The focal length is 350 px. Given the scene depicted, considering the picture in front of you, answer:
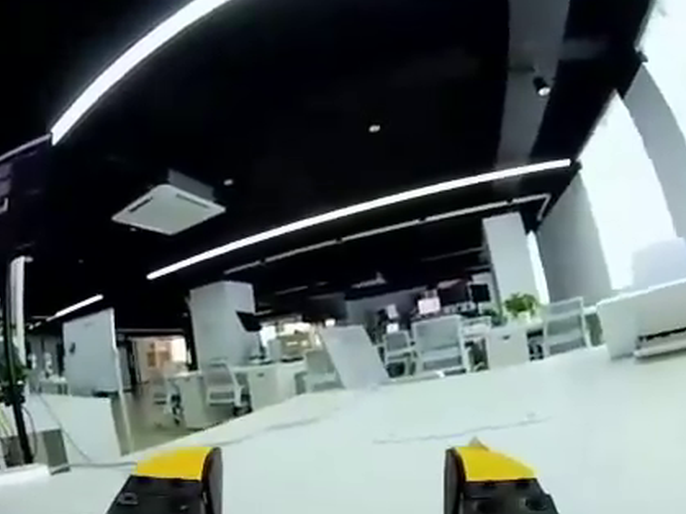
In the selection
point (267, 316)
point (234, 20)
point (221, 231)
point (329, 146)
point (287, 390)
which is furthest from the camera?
point (267, 316)

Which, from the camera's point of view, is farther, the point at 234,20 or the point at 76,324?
the point at 76,324

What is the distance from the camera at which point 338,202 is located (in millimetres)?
4381

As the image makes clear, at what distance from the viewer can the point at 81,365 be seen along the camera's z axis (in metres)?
2.092

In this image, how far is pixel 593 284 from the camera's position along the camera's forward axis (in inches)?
152.27

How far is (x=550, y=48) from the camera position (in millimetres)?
2025

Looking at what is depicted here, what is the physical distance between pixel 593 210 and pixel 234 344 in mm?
5293

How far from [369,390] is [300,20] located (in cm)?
207.0

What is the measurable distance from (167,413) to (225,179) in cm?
331.5

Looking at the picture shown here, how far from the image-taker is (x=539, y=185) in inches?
182.99

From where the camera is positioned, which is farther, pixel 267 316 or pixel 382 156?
pixel 267 316

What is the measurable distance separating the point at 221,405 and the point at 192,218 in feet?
7.221

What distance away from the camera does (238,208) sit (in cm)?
400.7

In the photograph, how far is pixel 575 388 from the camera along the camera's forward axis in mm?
511

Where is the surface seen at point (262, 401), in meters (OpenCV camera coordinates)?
(-0.879, 1.575, 3.469)

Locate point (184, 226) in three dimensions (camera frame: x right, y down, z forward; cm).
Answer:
(-182.6, -38.4, 369.5)

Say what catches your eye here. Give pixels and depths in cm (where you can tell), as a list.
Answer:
- printer (670, 315)
- faint flat strip (459, 432): 46.2 cm

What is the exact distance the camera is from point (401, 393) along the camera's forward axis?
912mm
